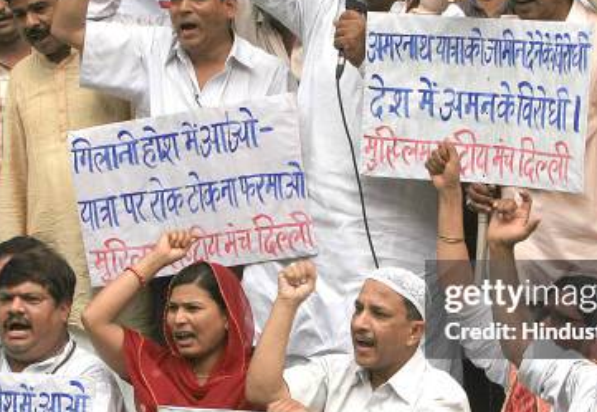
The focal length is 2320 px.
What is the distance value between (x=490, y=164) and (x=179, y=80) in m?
1.21

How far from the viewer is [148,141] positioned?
772cm

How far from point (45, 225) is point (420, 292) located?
5.29 ft

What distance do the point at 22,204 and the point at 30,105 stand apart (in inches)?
14.4

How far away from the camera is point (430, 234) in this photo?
24.8 ft

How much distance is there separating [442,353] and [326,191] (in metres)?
0.65

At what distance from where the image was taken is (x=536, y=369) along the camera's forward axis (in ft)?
22.5

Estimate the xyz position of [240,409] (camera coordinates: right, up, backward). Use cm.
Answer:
(-18, -62, -713)

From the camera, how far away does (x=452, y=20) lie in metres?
7.35

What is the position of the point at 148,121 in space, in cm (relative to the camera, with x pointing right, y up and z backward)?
(-50, 28, -769)

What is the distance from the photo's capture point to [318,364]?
23.6 ft

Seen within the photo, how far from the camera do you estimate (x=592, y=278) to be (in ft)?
23.5

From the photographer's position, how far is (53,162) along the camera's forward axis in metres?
8.11

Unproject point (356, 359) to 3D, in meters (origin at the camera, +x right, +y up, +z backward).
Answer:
(0.18, -0.47, -7.08)

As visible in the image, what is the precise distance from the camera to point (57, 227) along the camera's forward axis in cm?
810

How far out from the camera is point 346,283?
7606mm

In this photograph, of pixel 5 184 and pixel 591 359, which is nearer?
pixel 591 359

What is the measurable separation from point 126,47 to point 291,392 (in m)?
1.48

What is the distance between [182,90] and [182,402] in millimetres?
1194
